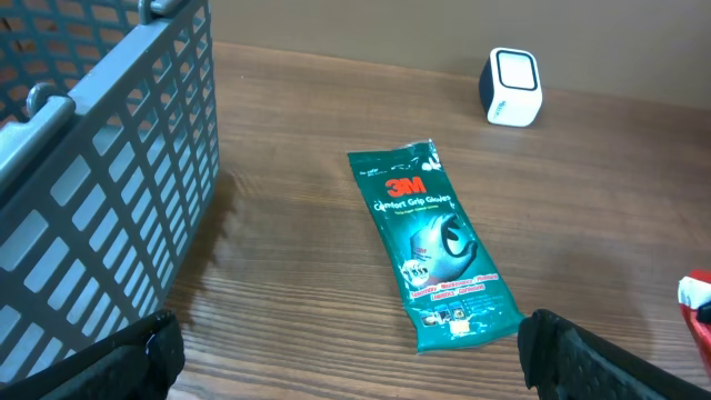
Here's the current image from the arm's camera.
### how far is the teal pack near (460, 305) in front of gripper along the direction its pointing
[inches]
9.2

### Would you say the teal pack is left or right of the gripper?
right

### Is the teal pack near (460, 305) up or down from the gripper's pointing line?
down

